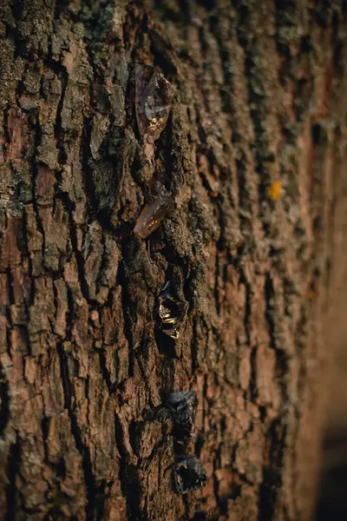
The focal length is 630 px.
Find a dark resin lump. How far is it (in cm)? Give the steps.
Position in the image: (152, 101)
Endpoints: (149, 65), (154, 140)
Span in the image = sqrt((154 - 149)**2 + (140 - 65)**2) = 75 px
Real span ~ 4.4 cm
Depth = focal length * real span / span in the image = 630 * 4.4 / 75 = 37.0 cm
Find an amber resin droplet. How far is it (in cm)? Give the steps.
Position in the image: (153, 214)
Endpoints: (137, 235), (168, 193)
Span in the image = sqrt((168 - 137)**2 + (235 - 193)**2) = 52 px
Real span ~ 3.0 cm
Depth = focal length * real span / span in the image = 630 * 3.0 / 52 = 36.3 cm
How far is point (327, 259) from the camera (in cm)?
45.8
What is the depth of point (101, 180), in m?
0.35
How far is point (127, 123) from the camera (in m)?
0.36
